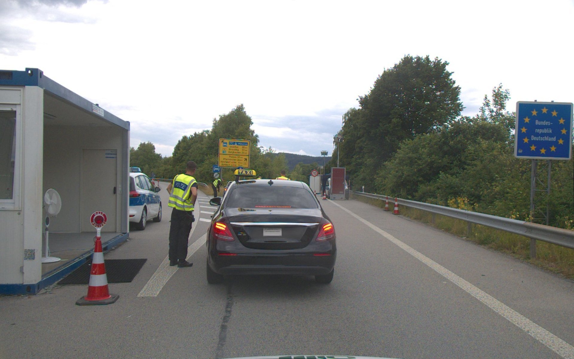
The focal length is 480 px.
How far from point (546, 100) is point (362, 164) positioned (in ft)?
145

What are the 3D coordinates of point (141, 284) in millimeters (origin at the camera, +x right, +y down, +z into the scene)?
(-2150, 1469, 6906)

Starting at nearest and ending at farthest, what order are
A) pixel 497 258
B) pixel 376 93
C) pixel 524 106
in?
pixel 497 258 → pixel 524 106 → pixel 376 93

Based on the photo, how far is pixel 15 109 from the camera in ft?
20.4

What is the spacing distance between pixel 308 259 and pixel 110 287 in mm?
2459

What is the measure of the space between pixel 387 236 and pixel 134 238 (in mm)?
6707

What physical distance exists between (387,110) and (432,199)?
22158mm

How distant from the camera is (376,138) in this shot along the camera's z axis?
146 ft

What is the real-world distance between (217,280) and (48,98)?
13.3ft

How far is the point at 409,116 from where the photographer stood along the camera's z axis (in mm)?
40802

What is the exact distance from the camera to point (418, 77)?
139 feet

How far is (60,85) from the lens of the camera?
698 centimetres

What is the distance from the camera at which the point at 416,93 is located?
4044 centimetres

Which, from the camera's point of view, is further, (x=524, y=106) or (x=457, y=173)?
(x=457, y=173)

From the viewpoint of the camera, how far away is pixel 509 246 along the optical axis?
11.4 m

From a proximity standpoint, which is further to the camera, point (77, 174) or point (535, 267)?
point (77, 174)

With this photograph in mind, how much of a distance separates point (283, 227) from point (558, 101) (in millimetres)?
10954

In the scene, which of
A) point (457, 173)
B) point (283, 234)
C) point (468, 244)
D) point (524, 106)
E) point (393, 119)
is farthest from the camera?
point (393, 119)

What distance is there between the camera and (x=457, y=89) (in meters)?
44.1

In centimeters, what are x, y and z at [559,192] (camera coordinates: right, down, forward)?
(819, 46, 1477)

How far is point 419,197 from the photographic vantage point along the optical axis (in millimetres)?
23771

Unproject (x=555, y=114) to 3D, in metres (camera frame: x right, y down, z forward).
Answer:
(7.27, -1.63, 13.29)

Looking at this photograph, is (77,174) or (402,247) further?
(77,174)
